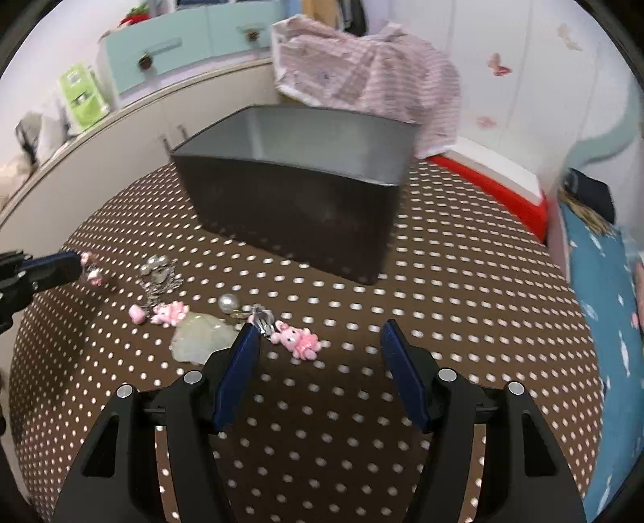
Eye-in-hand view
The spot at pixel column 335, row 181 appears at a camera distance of 3.9 inches.
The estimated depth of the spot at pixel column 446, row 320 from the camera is 5.0 inches.
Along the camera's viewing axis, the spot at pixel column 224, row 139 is 6.6 inches out.
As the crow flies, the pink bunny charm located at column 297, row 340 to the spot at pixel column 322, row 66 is 34.0 inches.
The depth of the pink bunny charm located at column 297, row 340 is 4.7 inches.
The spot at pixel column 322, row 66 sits 24.5 inches from the camera.
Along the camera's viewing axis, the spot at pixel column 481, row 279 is 5.6 inches out.
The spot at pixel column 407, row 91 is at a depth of 25.6 inches.
